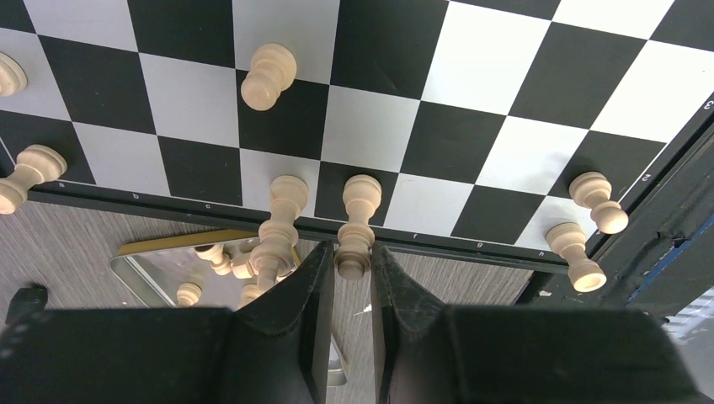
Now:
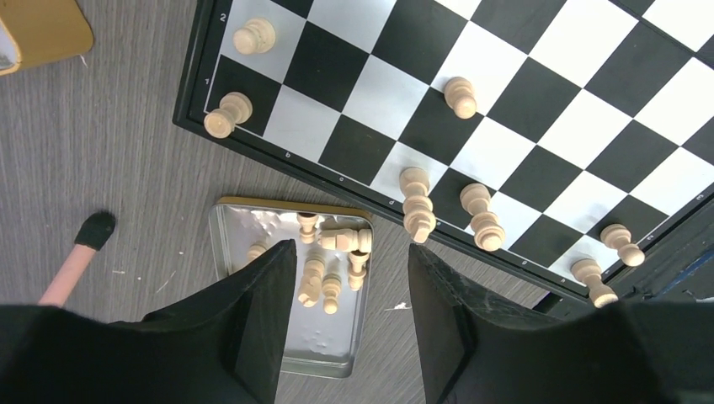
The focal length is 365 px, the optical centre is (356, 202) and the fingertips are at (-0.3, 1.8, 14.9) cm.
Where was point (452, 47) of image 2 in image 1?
[232, 6]
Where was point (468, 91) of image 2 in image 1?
[269, 63]
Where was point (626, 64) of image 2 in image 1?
out of view
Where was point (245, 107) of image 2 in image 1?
[44, 161]
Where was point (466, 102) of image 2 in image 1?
[252, 83]
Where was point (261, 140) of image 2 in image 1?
[98, 188]
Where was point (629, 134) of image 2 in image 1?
[554, 46]
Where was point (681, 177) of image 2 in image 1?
[666, 83]
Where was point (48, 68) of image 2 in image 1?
out of view
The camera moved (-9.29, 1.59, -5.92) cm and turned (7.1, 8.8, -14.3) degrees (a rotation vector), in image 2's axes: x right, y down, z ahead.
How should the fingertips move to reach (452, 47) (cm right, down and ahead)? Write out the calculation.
In image 1: (232, 6)
Lens distortion: small
With the camera's turn undone = (232, 6) rotated by (-7.1, -8.8, 14.3) degrees = (224, 21)
Disparity in x = 224 - 452 = -228 px
Pixels from centre = 224 - 356 = -132 px
Depth = (focal length * move right - pixels from centre * move ahead) / disparity = (365 * (-9.29) - (-132) * (-5.92)) / (-228) = (-3390.85 - 781.44) / (-228) = -4172.29 / (-228) = 18.3 cm
Right of the camera = (x - centre x) * depth / focal length = (452 - 356) * 18.3 / 365 = 4.8 cm
Down from the camera = (y - centre y) * depth / focal length = (47 - 202) * 18.3 / 365 = -7.8 cm
Offset = (right, down, depth) - fingertips = (4.8, -7.8, 18.3) - (-0.3, 1.8, 14.9) = (5.1, -9.6, 3.4) cm
Between the fingers? no
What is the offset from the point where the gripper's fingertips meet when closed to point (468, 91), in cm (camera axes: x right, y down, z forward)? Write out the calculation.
In image 1: (269, 63)
Lens distortion: small
With the camera's turn undone = (269, 63) rotated by (-7.1, -8.8, 14.3) degrees = (245, 84)
Disparity in x = 245 - 468 = -223 px
Pixels from centre = 245 - 356 = -111 px
Depth = (focal length * move right - pixels from centre * move ahead) / disparity = (365 * (-9.29) - (-111) * (-5.92)) / (-223) = (-3390.85 - 657.12) / (-223) = -4047.97 / (-223) = 18.2 cm
Right of the camera = (x - centre x) * depth / focal length = (468 - 356) * 18.2 / 365 = 5.6 cm
Down from the camera = (y - centre y) * depth / focal length = (91 - 202) * 18.2 / 365 = -5.5 cm
Offset = (right, down, depth) - fingertips = (5.6, -5.5, 18.2) - (-0.3, 1.8, 14.9) = (5.9, -7.3, 3.3) cm
Between the fingers? no
